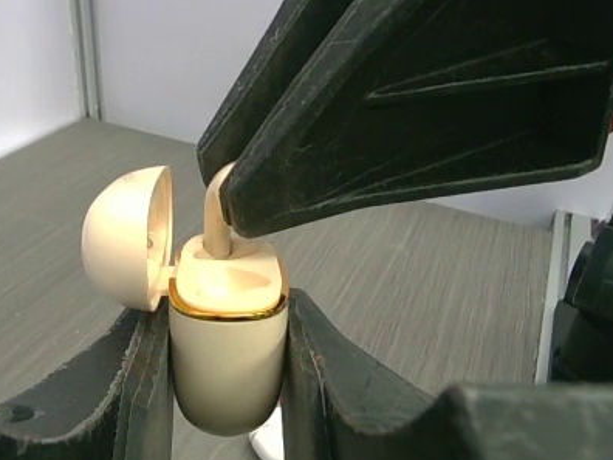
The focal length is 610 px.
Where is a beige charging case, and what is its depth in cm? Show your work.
Pixel: (225, 287)
Opposite edges: (130, 173), (267, 416)
Apparent span = sqrt((267 - 130)^2 + (416 - 173)^2) = 279 px
Physical span: about 5.2 cm
Distance = focal length * physical span / apparent span = 610 * 5.2 / 279 = 11.4 cm
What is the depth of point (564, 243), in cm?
70.0
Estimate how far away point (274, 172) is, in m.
0.121
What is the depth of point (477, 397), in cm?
3.6
